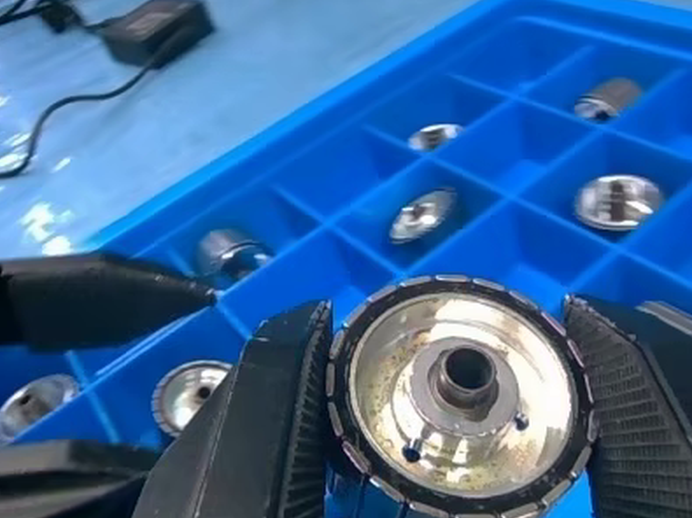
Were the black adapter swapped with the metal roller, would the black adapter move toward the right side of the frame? Yes
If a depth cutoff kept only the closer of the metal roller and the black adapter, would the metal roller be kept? Yes
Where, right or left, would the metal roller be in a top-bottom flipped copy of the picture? Right
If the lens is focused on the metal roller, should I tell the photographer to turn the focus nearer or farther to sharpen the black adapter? Farther
